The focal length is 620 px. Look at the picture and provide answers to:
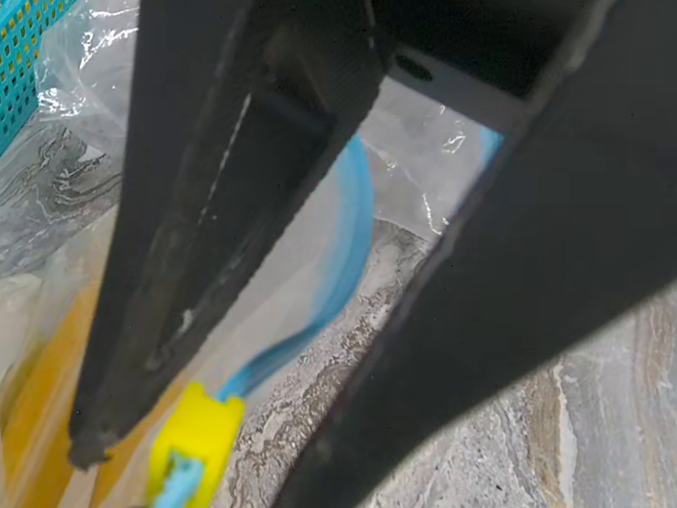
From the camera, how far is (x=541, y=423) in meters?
0.33

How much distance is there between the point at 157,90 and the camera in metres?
0.07

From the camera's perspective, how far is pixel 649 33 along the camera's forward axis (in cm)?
6.1

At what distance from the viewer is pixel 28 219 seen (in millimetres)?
388

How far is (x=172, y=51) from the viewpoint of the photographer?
0.07 meters

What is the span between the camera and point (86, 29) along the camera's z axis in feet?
1.17

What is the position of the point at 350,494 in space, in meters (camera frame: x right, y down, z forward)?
(0.000, 0.027, 0.083)

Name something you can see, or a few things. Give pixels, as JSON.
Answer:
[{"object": "zip-top bag", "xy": [23, 364]}, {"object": "yellow slider", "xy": [198, 451]}, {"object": "blue zipper track", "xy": [340, 248]}]

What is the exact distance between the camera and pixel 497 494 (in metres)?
0.31

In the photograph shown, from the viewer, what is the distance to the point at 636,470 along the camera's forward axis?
1.050 ft
